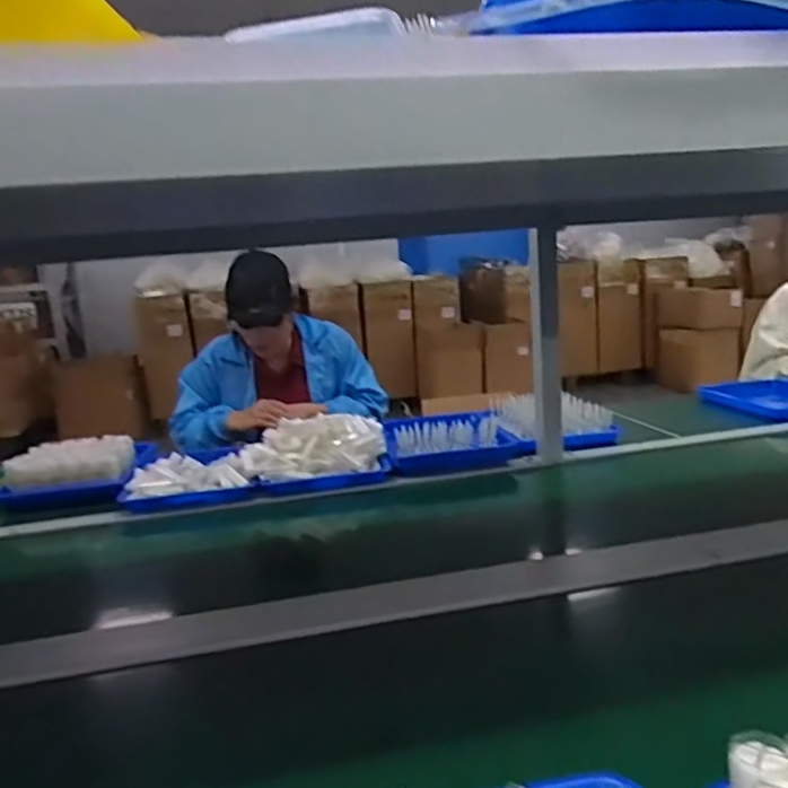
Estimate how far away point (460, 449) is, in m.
1.34
